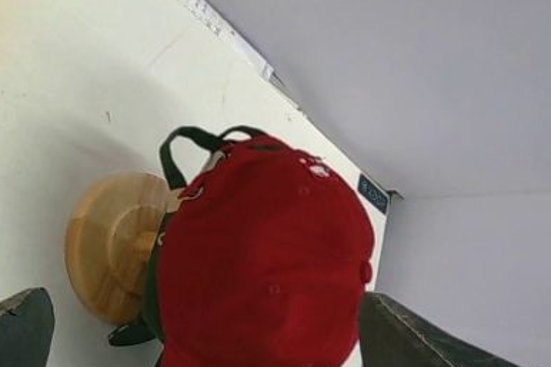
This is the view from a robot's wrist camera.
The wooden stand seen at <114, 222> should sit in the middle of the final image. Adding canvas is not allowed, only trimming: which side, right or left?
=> right
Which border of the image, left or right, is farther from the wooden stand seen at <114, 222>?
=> right
